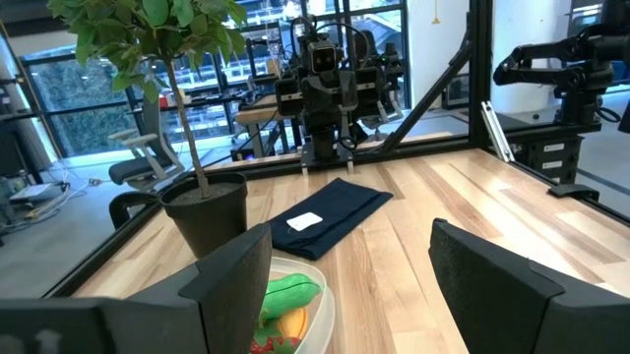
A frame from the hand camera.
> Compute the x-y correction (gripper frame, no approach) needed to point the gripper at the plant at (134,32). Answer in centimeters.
22.4 centimeters left, 9.1 centimeters up
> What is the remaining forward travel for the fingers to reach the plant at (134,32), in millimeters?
304 millimeters
